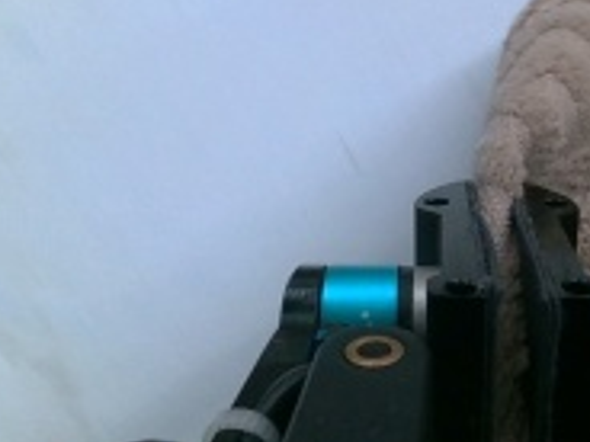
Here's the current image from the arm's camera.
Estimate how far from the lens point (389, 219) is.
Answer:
About 171 mm
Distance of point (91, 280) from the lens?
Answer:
About 166 mm
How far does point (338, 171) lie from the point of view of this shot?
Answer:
About 179 mm
